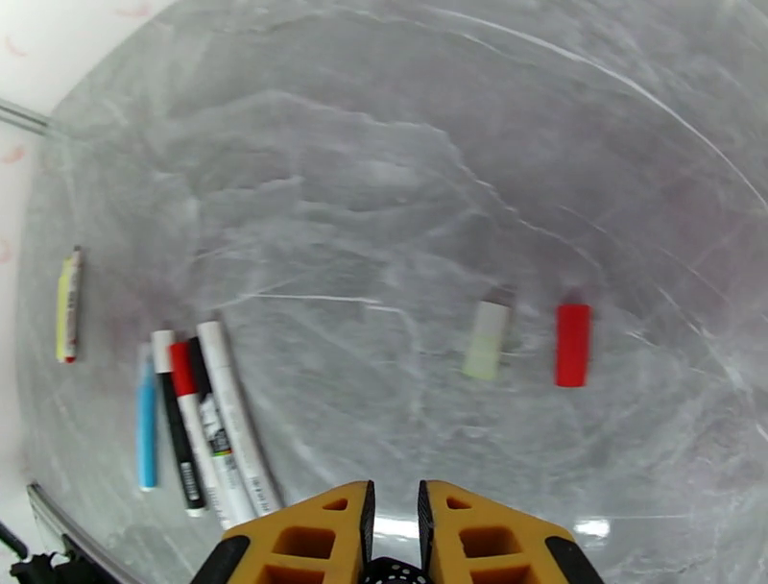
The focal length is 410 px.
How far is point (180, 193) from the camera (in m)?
0.288
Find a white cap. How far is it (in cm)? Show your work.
Pixel: (486, 340)
Endpoints: (477, 379), (495, 304)
Size in pixels = √((495 − 477)² + (379 − 304)²) = 77 px
Physical size ≈ 3.9 cm
Distance from the camera = focal length × physical size / size in pixels = 410 × 3.9 / 77 = 20.8 cm
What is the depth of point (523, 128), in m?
0.202
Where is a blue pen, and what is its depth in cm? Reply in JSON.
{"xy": [147, 432], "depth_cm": 27.0}
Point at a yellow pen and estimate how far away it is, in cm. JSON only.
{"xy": [67, 304], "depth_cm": 33.1}
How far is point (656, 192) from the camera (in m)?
0.175
